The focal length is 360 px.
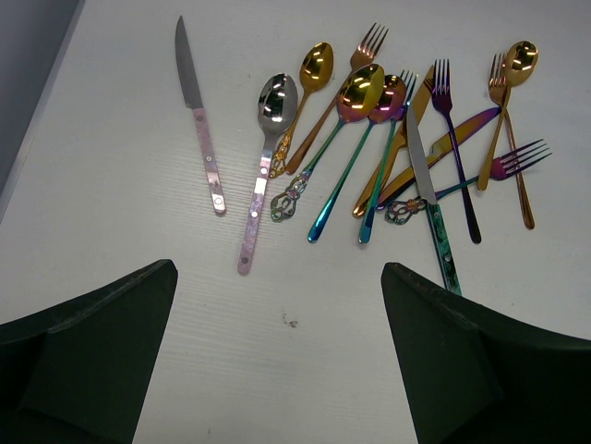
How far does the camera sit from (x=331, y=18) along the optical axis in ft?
1.401

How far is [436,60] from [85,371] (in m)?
0.473

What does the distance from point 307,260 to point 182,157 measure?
6.42 inches

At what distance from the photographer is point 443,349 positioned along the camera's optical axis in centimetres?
9.0

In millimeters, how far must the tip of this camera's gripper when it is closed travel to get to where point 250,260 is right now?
202

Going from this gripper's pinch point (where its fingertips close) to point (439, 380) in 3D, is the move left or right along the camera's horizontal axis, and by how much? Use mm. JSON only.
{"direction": "right", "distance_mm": 44}

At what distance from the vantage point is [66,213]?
340 millimetres

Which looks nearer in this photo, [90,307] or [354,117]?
[90,307]

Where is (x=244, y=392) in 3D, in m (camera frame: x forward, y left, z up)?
(0.323, 0.043, -0.148)

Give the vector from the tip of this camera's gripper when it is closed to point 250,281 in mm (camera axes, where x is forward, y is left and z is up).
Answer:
(197, 34, -35)

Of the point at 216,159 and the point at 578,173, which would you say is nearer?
the point at 216,159

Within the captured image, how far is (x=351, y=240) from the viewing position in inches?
14.47

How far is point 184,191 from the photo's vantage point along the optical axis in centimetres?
35.8

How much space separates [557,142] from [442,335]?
454 millimetres

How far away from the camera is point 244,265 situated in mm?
345

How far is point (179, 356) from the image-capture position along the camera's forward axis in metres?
0.323

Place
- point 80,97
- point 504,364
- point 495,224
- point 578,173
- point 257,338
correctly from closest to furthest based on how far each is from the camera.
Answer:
point 504,364 < point 257,338 < point 80,97 < point 495,224 < point 578,173

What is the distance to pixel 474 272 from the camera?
1.233 feet

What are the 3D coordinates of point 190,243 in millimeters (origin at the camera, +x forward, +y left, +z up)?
(347, 97, -15)

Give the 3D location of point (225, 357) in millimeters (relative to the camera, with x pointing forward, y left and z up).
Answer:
(328, 60, -118)

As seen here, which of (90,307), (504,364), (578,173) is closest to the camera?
(504,364)

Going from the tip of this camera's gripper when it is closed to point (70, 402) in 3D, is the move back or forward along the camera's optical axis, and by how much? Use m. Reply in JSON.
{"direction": "back", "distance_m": 0.069}

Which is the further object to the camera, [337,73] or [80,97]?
[337,73]

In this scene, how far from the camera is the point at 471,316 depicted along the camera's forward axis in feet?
0.285

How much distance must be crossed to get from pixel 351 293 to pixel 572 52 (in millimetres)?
432

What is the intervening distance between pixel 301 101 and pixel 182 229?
18.9 cm

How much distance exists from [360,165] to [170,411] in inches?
11.79
